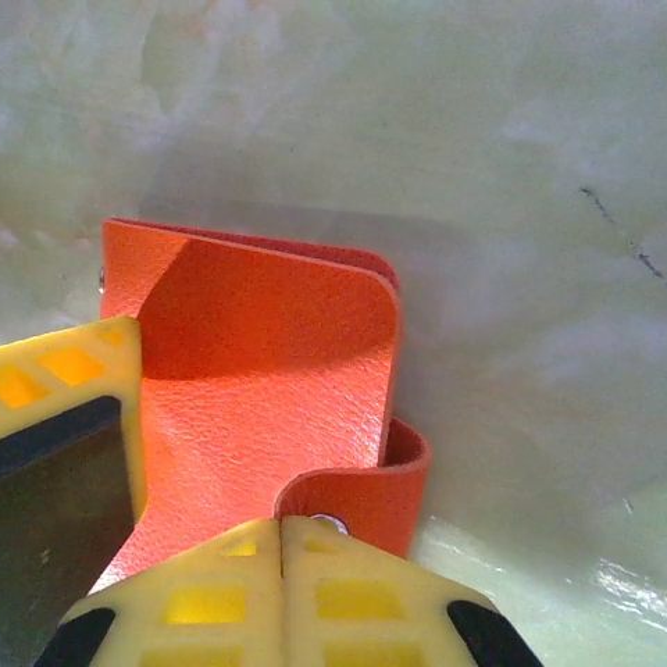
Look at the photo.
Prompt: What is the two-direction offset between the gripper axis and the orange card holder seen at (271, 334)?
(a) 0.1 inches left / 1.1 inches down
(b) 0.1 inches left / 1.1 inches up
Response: b

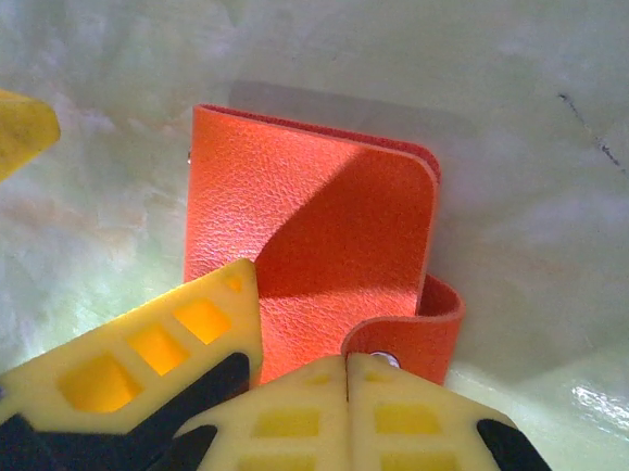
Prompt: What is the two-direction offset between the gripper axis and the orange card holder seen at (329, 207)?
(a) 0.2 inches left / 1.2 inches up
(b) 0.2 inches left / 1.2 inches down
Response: a

